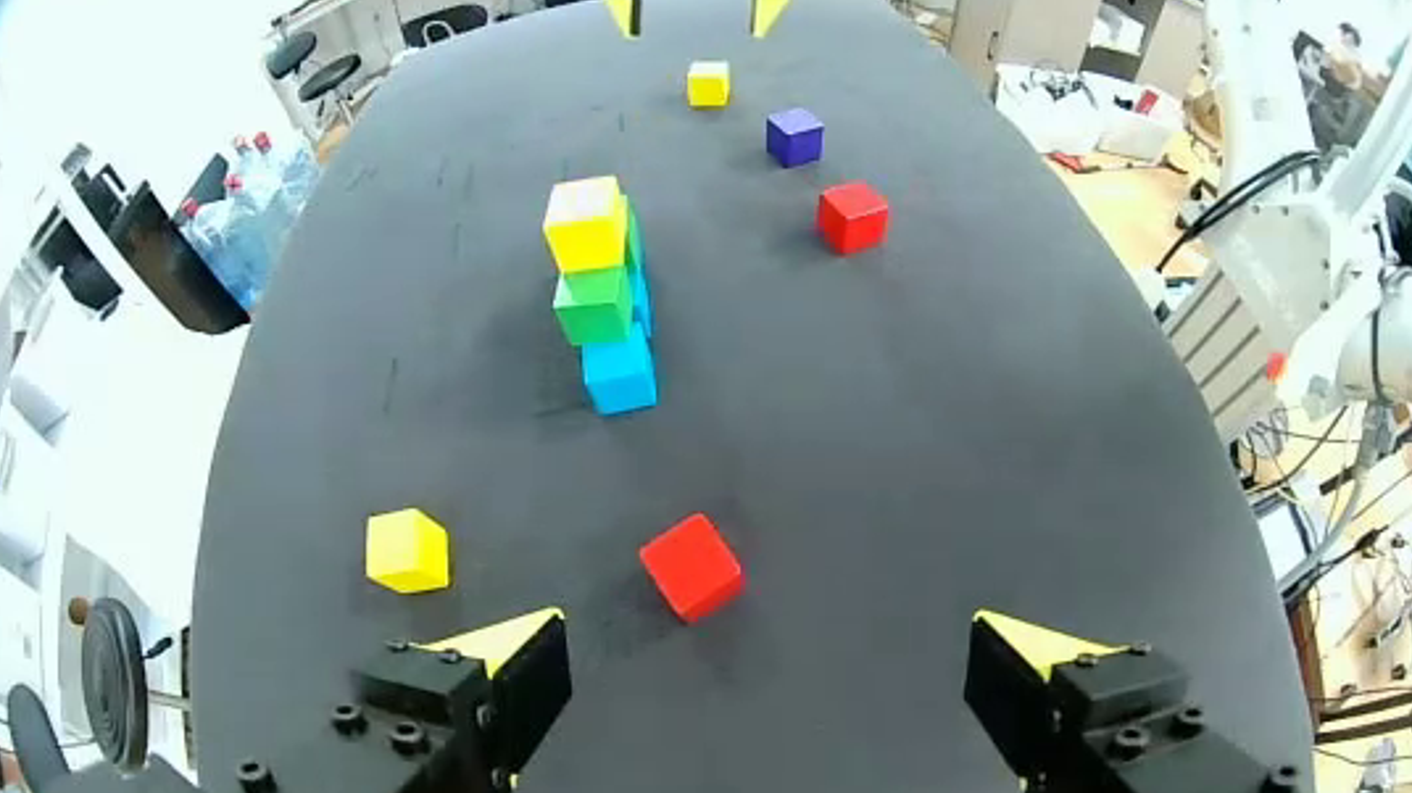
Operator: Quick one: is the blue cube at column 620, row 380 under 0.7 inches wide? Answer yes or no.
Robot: no
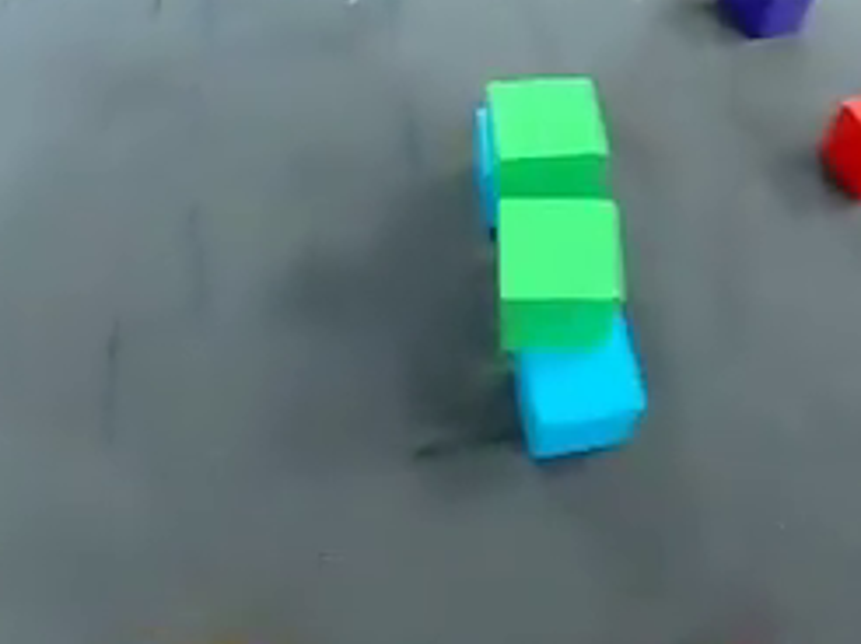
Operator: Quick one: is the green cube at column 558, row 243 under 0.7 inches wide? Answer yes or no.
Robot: no
